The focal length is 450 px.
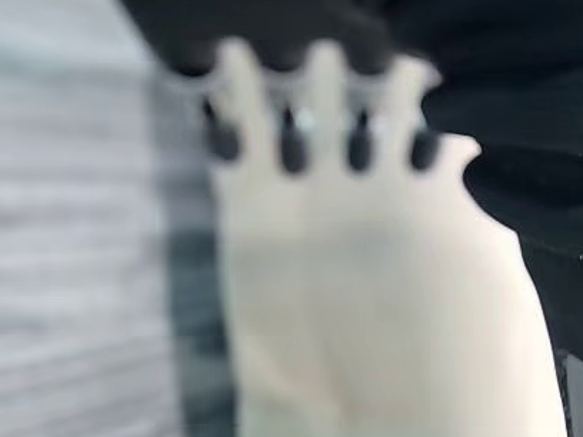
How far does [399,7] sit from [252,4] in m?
0.027

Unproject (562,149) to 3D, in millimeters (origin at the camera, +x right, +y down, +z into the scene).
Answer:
(40, -10, 63)

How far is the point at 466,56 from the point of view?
0.069 m

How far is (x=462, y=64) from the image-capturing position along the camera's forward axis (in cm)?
7.1

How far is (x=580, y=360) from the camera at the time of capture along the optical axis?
0.091 m

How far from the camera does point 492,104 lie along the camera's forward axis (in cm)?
6.8

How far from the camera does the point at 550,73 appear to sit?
60 mm

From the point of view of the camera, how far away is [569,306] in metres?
0.087

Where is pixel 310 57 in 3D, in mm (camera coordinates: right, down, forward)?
(5, -36, 103)

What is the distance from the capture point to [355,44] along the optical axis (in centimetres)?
9.4

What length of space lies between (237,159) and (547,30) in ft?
0.370

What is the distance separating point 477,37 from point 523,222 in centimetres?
3.2

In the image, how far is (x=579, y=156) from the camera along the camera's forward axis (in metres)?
0.063

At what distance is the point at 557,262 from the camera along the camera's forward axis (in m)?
0.084

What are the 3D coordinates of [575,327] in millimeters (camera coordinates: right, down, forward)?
(61, 23, 88)
